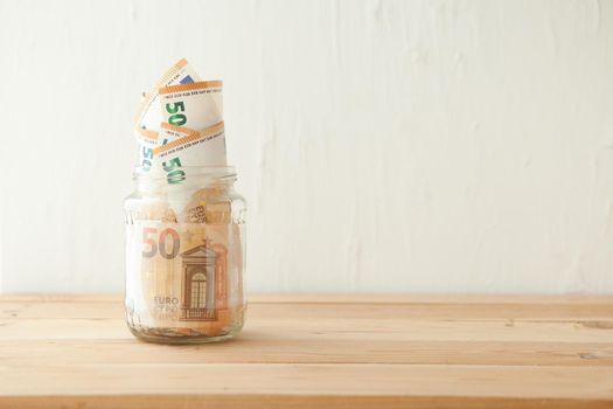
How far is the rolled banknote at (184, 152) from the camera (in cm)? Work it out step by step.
Opposite edges: (151, 165), (226, 148)
Actual span ~ 5.3 cm
Apparent span = sqrt((226 - 151)**2 + (165 - 148)**2) = 77 px
Focal length ~ 1390 px
Distance from the camera = focal length * actual span / apparent span = 1390 * 5.3 / 77 = 95.7 cm
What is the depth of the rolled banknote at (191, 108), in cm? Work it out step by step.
Opposite edges: (159, 104), (222, 104)
Actual span ~ 4.4 cm
Apparent span = 222 - 159 = 63 px
Distance from the camera = focal length * actual span / apparent span = 1390 * 4.4 / 63 = 97.1 cm
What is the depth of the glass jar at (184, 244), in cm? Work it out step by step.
Opposite edges: (184, 168), (184, 343)
Actual span ~ 12.2 cm
Apparent span = 343 - 168 = 175 px
Distance from the camera = focal length * actual span / apparent span = 1390 * 12.2 / 175 = 96.9 cm
